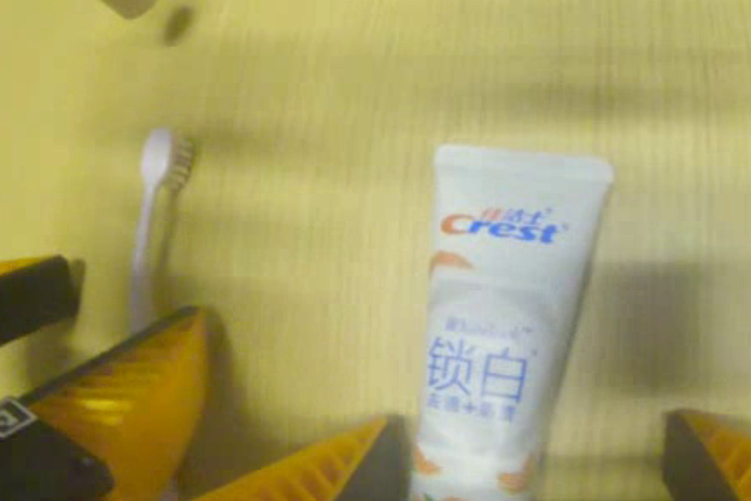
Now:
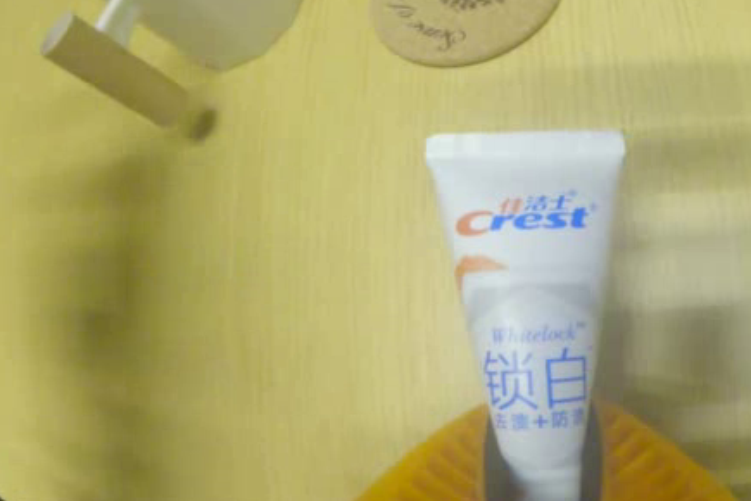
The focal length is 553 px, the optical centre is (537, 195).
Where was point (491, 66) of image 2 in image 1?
out of view
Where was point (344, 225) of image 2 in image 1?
[336, 154]
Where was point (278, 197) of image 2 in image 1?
[256, 115]
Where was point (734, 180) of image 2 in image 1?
out of view
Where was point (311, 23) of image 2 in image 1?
out of view
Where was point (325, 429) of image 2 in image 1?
[285, 412]
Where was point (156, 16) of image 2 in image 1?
out of view
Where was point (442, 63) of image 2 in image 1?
out of view
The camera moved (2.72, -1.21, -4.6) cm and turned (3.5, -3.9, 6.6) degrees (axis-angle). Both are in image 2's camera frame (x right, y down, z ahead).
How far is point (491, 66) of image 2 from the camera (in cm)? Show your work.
Match in image 1: out of view, so can't triangulate
Estimated depth ≈ 24.0 cm
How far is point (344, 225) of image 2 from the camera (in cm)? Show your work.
Match in image 1: (336, 154)
Lens distortion: too large to triangulate
Estimated depth ≈ 23.1 cm
